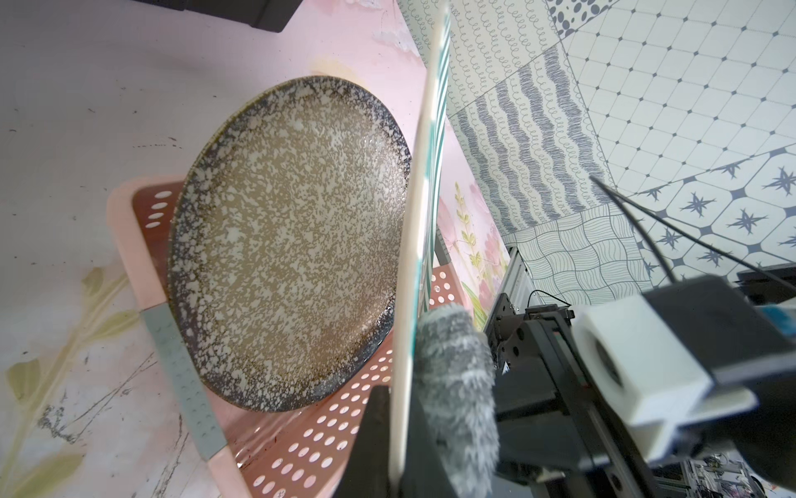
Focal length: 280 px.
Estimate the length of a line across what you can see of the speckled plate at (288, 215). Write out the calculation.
True size ≈ 23.5 cm
Opposite edges: (266, 410), (303, 78)
Size in the image = sqrt((303 - 266)^2 + (410 - 78)^2) = 334 px
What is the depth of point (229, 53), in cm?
30.3
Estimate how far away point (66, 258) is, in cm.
18.2
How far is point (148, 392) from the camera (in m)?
0.19
